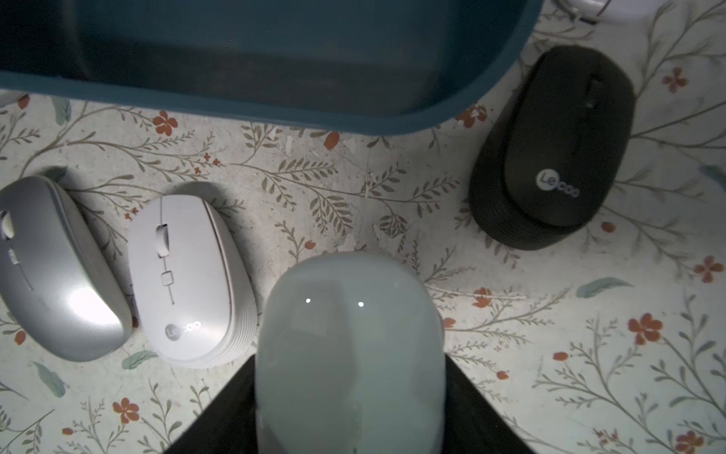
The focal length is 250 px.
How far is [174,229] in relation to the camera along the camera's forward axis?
0.139 metres

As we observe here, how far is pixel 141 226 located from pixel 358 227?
122 millimetres

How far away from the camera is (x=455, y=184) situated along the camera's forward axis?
15.0cm

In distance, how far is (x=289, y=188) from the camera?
155mm

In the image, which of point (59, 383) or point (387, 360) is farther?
point (59, 383)

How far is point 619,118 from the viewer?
12.3 centimetres

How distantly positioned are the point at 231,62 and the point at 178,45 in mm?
32

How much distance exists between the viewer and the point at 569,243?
0.150 m

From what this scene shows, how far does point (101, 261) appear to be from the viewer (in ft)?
0.515

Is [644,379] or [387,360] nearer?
[387,360]

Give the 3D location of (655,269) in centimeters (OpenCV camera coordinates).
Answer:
(17.8, 2.6, 14.9)

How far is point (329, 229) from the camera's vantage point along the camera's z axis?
15.6cm

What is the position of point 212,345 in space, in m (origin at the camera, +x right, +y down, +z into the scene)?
(-0.075, 0.061, 0.136)

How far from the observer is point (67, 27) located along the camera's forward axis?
142 mm

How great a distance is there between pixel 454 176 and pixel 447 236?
1.30 inches

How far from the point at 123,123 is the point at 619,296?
12.40 inches

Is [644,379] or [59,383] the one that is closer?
[644,379]

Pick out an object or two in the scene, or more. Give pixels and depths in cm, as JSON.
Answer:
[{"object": "black mouse", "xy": [551, 149], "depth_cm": 12.1}, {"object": "teal storage box", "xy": [275, 58], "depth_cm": 14.2}, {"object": "pale white mouse", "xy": [349, 346], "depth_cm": 7.3}]
